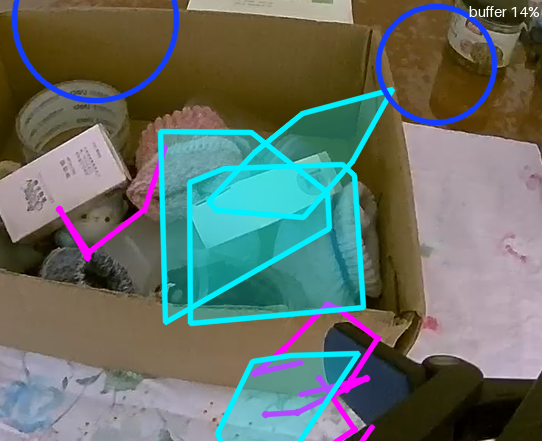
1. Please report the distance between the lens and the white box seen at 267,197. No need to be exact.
27 cm
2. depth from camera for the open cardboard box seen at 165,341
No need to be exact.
26 cm
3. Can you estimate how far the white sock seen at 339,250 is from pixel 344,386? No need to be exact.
18 cm
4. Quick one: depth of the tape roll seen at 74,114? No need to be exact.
42 cm
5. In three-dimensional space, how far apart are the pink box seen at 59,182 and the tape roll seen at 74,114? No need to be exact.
13 cm
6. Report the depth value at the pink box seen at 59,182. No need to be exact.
30 cm
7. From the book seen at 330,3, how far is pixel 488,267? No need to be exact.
31 cm
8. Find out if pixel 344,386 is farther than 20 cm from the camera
no
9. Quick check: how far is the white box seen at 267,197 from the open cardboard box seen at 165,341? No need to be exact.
8 cm
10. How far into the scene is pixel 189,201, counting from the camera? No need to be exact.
31 cm
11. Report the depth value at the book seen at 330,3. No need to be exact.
54 cm
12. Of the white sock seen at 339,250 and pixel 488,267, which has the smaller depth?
the white sock seen at 339,250
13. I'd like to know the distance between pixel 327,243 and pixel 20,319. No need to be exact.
17 cm
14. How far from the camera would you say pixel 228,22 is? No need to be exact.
37 cm
